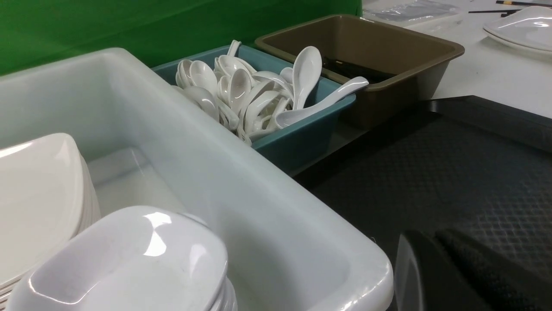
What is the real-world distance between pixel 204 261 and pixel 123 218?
2.98 inches

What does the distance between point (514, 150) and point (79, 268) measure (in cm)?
54.5

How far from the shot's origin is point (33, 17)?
0.512 meters

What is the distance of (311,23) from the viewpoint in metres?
0.780

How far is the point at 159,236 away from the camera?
296 mm

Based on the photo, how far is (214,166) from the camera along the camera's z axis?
0.359m

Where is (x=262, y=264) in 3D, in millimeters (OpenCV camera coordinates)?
(-13, 91, 342)

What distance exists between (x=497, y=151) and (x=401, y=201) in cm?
17.8

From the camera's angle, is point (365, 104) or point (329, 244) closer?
point (329, 244)

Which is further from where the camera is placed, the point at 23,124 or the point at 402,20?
the point at 402,20

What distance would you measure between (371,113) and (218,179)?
0.983ft

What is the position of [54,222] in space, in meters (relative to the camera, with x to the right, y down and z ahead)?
(-0.221, 0.061, 0.388)

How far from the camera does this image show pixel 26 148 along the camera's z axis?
483 millimetres

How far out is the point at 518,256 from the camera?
0.398m

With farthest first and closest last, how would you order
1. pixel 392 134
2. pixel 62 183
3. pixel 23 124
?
1. pixel 392 134
2. pixel 23 124
3. pixel 62 183

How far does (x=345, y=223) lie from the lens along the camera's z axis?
0.253 m

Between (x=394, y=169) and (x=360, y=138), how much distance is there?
82 mm

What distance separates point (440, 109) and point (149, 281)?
525mm

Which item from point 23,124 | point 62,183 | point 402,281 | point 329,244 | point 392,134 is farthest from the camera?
point 392,134

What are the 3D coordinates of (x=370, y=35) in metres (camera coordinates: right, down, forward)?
(0.180, -0.243, 0.762)

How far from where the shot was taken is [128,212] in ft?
0.990

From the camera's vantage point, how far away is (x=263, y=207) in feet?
0.991
